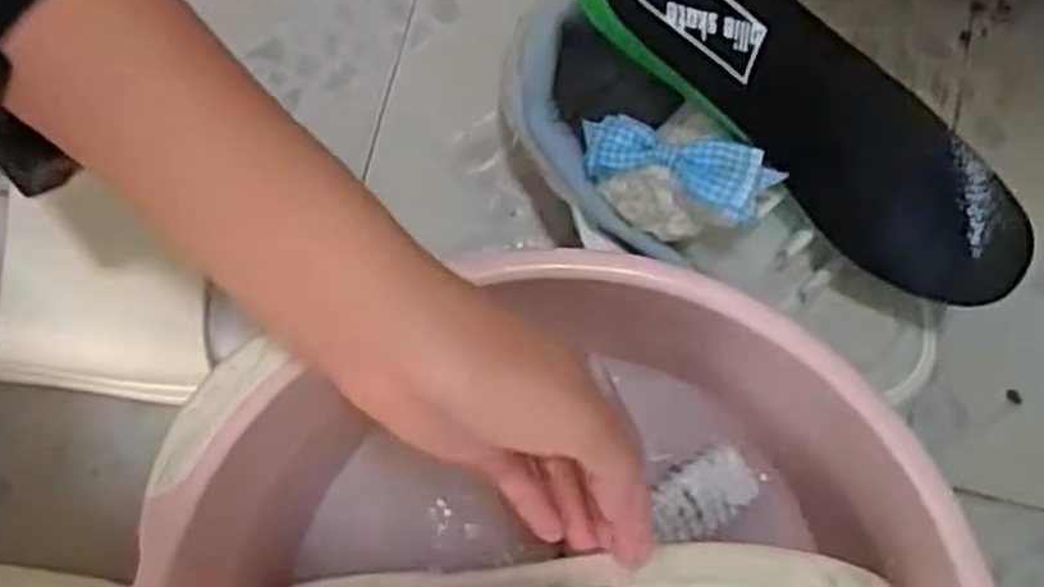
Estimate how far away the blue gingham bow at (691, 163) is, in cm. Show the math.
Edge pixels: (586, 122), (781, 183)
Physical span ≈ 8.3 cm
Apparent span = √((781 − 586)² + (183 − 122)²) = 204 px
Focal length ≈ 940 px
Distance = focal length × physical span ÷ apparent span = 940 × 8.3 ÷ 204 = 38.2 cm
